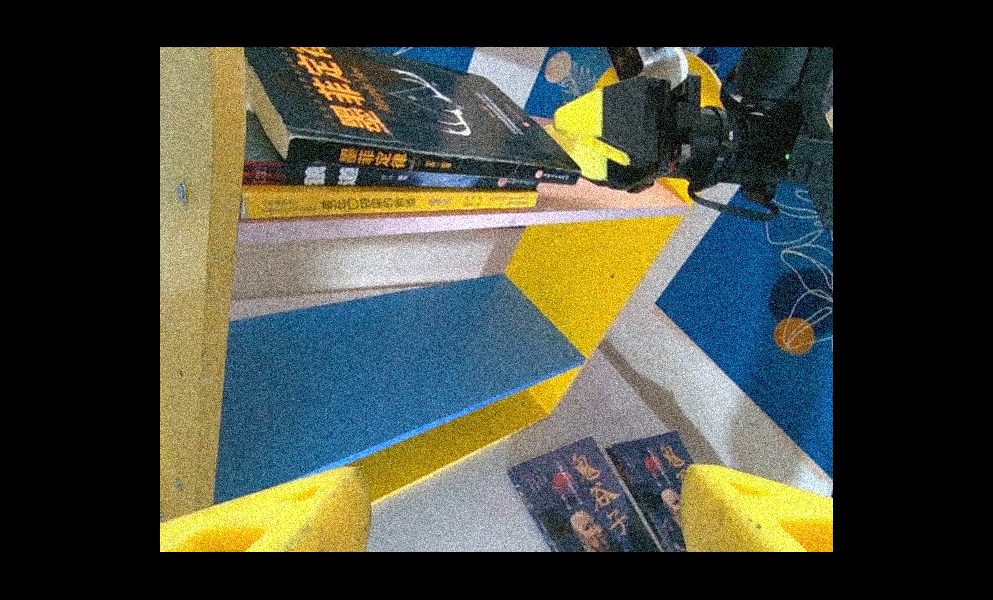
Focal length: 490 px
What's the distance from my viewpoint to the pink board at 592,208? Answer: Roughly 42.8 centimetres
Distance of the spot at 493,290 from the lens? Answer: Roughly 75.2 centimetres
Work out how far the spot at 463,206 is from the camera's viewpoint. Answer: Roughly 32.4 centimetres
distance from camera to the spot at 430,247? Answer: Roughly 89.0 centimetres
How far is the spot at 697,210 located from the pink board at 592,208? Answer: Roughly 54.3 centimetres
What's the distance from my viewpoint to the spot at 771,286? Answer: Roughly 79.0 centimetres
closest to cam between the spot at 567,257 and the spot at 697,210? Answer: The spot at 567,257
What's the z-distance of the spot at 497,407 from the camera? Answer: Roughly 75.0 centimetres
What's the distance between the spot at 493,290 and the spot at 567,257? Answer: Roughly 12.5 centimetres
